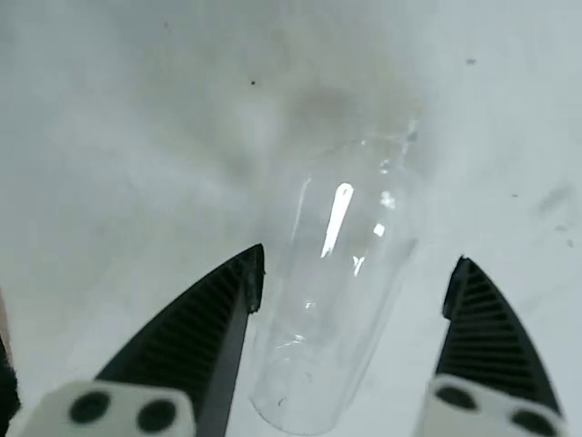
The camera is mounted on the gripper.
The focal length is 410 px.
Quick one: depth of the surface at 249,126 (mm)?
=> 148 mm
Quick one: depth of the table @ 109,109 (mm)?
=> 149 mm
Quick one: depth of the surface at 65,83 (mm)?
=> 147 mm
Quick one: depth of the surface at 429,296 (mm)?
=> 169 mm
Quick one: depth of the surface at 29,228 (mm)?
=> 170 mm
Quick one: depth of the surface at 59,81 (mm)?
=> 147 mm
